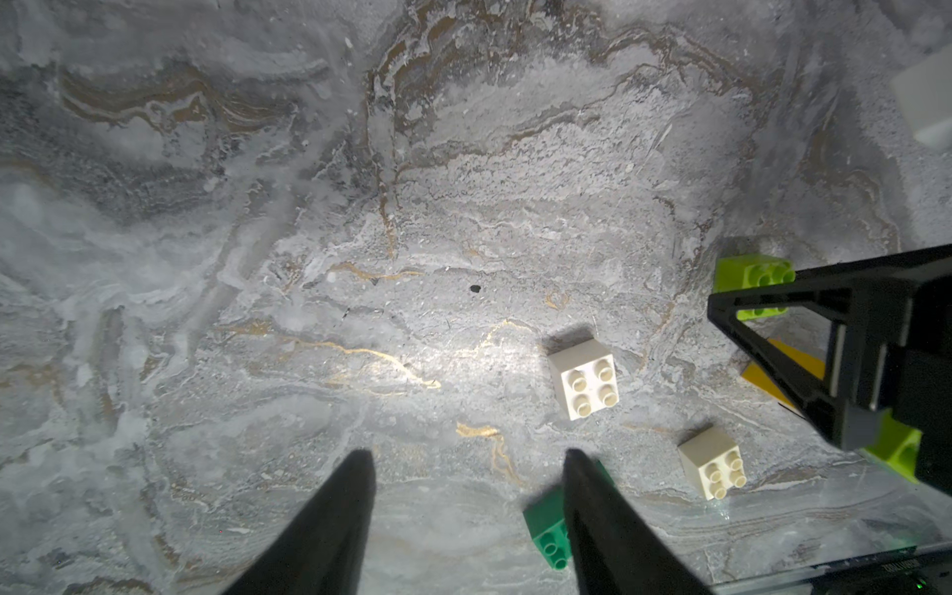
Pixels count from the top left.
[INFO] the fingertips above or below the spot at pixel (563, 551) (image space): above
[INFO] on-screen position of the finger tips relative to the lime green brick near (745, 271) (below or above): below
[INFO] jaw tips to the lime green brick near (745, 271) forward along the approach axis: 11.3 cm
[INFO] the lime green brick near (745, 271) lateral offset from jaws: 15.9 cm to the right
